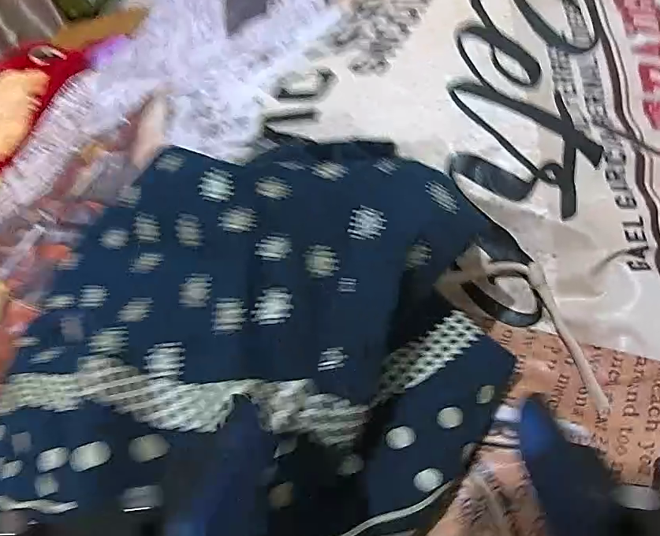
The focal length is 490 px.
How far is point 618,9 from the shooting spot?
252mm

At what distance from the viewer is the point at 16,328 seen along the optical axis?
37.0 centimetres

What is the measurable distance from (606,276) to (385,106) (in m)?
0.15

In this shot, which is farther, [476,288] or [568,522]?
[476,288]

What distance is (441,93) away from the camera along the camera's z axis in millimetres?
247

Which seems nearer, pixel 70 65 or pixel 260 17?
pixel 260 17

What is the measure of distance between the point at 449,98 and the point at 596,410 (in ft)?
0.57

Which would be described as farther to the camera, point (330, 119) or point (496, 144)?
point (330, 119)

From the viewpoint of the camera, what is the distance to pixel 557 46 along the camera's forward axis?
0.827ft

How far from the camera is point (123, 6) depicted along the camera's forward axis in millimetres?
861

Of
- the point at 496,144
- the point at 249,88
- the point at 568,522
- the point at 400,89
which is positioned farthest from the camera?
the point at 249,88

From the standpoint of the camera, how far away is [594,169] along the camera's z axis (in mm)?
215

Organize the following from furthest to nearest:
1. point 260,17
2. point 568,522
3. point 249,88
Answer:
point 260,17, point 249,88, point 568,522

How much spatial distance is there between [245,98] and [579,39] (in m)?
0.22

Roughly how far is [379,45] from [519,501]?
262 millimetres

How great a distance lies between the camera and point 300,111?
0.28 metres

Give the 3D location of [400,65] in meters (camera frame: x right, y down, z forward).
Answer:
(0.039, -0.119, 0.264)

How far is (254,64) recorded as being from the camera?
0.34 meters

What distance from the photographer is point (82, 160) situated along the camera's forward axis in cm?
43.2

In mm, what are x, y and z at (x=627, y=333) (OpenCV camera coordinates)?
(132, 29, 186)

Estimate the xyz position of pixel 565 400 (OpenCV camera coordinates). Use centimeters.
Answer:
(10.0, 5.7, 18.5)

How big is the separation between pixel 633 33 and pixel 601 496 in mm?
302

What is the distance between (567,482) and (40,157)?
54.3cm
